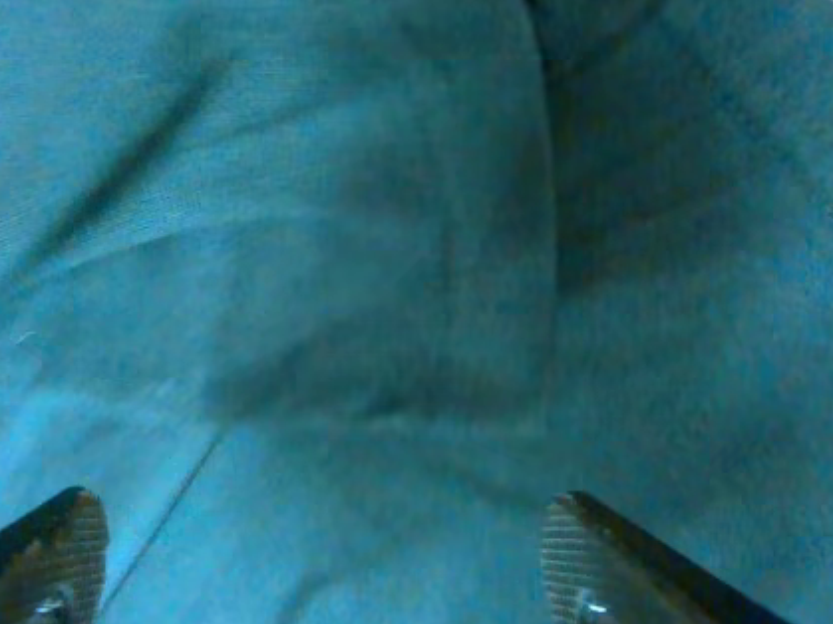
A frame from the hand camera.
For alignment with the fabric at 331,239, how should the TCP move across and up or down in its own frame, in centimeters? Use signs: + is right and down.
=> [0.2, -2.4]
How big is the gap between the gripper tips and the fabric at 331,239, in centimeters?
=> 6.1
